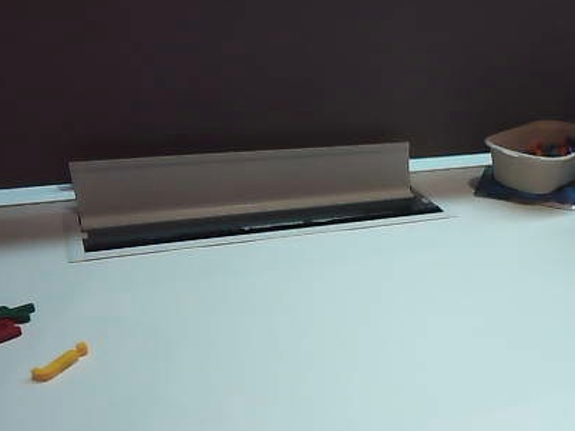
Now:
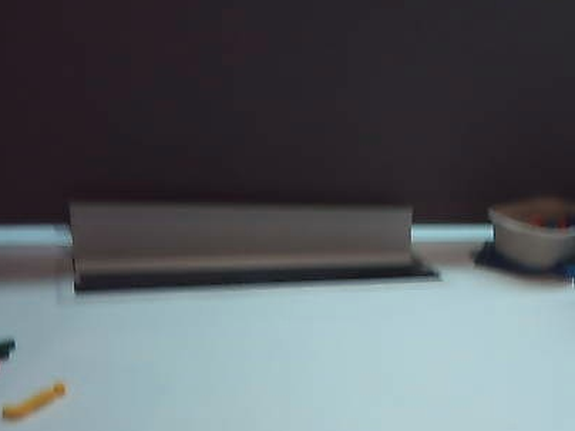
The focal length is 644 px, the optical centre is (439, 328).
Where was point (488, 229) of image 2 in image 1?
[487, 156]
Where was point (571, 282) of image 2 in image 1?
[572, 205]
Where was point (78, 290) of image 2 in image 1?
[88, 249]
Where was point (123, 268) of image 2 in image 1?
[128, 222]
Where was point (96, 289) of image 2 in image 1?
[105, 248]
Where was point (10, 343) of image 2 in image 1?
[30, 307]
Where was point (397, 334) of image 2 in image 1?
[400, 274]
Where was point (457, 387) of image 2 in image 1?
[460, 323]
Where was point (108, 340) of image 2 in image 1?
[122, 297]
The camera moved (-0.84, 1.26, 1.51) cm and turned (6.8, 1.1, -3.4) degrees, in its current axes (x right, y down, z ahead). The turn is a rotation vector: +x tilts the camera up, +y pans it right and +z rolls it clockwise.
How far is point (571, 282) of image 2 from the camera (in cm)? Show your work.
In image 1: (572, 205)
Lens distortion: small
Corrected for the turn = (572, 205) rotated by (-6.8, -1.1, 3.4) degrees = (562, 291)
Disparity in x = 562 - 571 = -9 px, too small to triangulate
Estimated depth ≈ 79.8 cm
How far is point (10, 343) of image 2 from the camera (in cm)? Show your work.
In image 1: (30, 307)
Lens distortion: small
Corrected for the turn = (30, 307) rotated by (-6.8, -1.1, 3.4) degrees = (12, 359)
Disparity in y = 359 - 343 = 16 px
Pixels from centre = 359 - 328 = 31 px
Depth = (focal length · move down - pixels from centre · move ahead) / disparity = (644 · 1.26 - 31 · 1.51) / 16 = (811.44 - 46.81) / 16 = 764.63 / 16 = 47.8 cm
